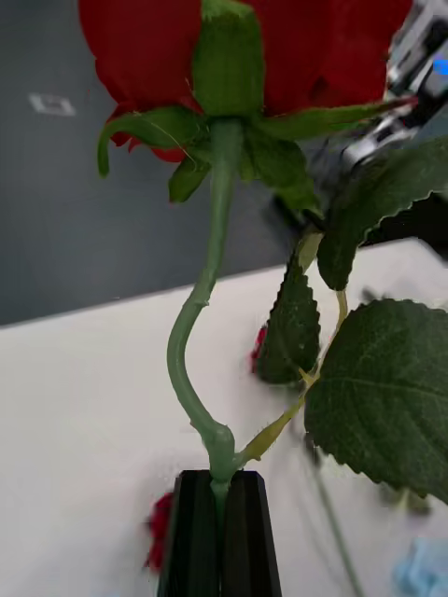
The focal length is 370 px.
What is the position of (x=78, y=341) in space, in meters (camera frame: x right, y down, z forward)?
(-0.157, 0.047, 0.401)

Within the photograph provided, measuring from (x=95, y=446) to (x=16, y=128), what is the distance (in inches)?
80.60

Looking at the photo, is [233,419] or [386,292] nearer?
[233,419]

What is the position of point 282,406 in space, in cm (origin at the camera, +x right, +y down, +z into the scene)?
(7.7, 13.7, 46.7)

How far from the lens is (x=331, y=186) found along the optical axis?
250.7cm

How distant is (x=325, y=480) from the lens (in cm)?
42.5

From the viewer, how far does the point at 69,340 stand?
397 mm

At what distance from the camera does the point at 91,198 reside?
1760 mm

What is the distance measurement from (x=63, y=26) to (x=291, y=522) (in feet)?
12.040

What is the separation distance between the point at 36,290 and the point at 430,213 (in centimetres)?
134.2

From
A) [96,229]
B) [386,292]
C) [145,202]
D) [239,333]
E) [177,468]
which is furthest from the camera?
[145,202]

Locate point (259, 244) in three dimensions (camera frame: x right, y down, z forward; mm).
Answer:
(208, -304, 2066)

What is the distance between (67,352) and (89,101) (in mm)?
2425

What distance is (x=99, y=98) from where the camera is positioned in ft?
7.793

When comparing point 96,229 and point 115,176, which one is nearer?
point 96,229

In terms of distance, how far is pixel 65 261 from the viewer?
1.462 meters

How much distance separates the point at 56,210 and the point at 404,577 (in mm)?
1693

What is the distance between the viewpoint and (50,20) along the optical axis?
110.33 inches

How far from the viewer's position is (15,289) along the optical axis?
1.292 m

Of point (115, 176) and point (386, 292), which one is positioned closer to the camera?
point (386, 292)

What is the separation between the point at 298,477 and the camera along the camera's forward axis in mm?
413

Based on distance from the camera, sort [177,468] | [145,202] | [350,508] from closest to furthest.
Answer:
[177,468] < [350,508] < [145,202]

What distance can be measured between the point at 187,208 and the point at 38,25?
2.022 meters
